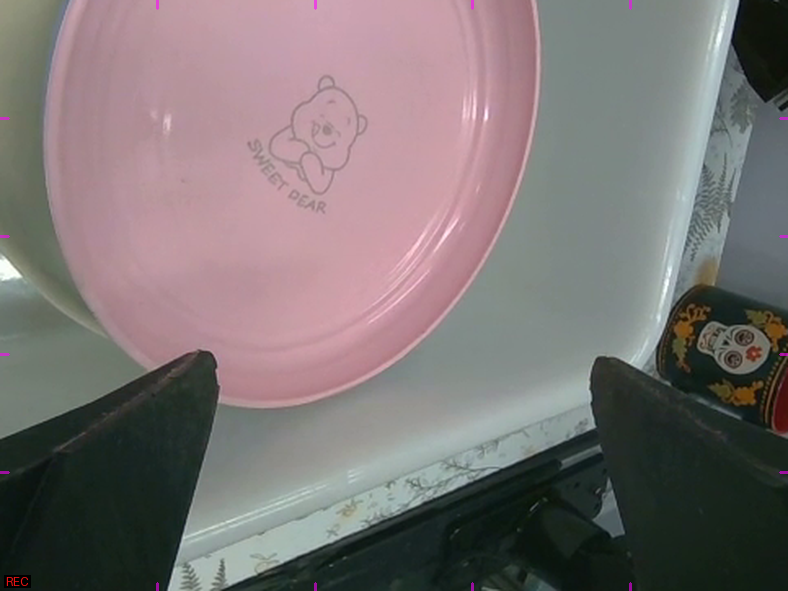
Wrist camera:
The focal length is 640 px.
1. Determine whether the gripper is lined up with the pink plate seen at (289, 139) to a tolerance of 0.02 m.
No
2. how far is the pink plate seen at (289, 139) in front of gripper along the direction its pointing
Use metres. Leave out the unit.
0.103
